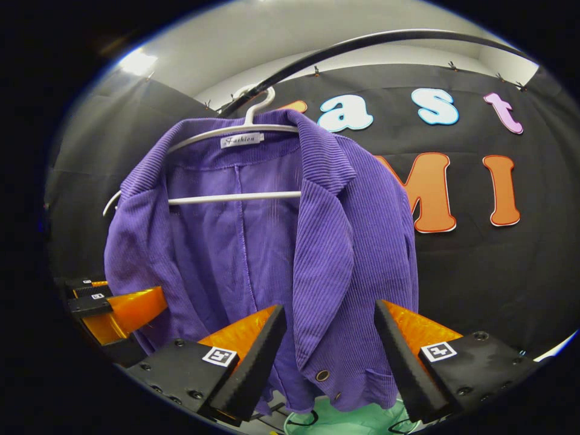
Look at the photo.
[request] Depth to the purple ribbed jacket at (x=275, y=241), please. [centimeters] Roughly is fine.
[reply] Roughly 25 cm.
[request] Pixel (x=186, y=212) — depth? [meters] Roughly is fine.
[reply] Roughly 0.25 m.
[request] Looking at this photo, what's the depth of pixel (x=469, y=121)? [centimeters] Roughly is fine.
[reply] Roughly 45 cm.
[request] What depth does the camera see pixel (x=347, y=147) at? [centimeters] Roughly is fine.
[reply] Roughly 23 cm.
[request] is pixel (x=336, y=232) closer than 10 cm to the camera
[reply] No.
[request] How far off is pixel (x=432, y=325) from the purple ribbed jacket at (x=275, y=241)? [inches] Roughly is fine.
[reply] Roughly 8 in.
